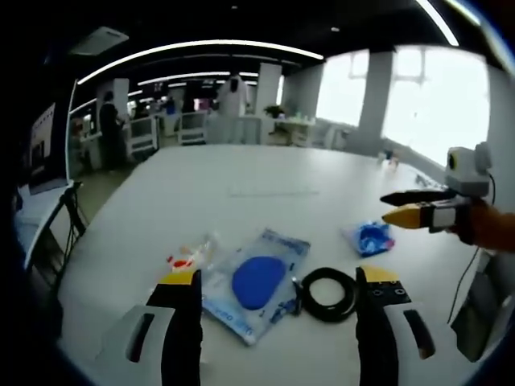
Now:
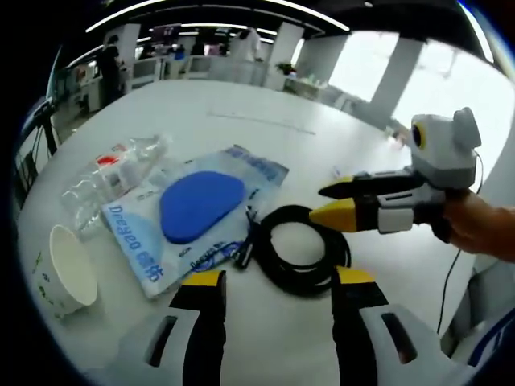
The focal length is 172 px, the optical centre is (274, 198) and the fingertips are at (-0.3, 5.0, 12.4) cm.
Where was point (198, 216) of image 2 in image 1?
[261, 290]
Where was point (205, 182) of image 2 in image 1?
[257, 265]
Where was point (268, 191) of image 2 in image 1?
[300, 263]
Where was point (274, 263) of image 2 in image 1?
[316, 307]
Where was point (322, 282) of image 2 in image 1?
[347, 310]
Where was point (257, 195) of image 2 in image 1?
[294, 267]
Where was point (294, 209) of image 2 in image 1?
[321, 271]
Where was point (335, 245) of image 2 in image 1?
[351, 288]
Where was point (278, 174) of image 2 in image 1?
[303, 248]
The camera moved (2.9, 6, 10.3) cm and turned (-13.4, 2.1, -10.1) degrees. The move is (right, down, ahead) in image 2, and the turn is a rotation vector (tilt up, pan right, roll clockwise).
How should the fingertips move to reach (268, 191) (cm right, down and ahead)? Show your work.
Match in image 1: (300, 263)
Lens distortion: too large to triangulate
Depth ~ 21.1 cm
Right of the camera = (x - centre x) * depth / focal length = (268 - 274) * 21.1 / 172 = -0.7 cm
Down from the camera = (y - centre y) * depth / focal length = (191 - 198) * 21.1 / 172 = -0.9 cm
Offset = (right, down, depth) - fingertips = (-0.7, -0.9, 21.1) - (-0.3, 5.0, 12.4) = (-0.4, -5.9, 8.7) cm
Between the fingers? no
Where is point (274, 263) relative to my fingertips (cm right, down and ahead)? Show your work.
Match in image 1: (316, 307)
Lens distortion: too large to triangulate
Depth ~ 14.9 cm
Right of the camera ~ 0.1 cm
Down from the camera ~ 6.0 cm
Offset = (right, down, depth) - fingertips = (0.1, 6.0, 14.9) - (-0.3, 5.0, 12.4) = (0.4, 1.0, 2.5) cm
Between the fingers? no
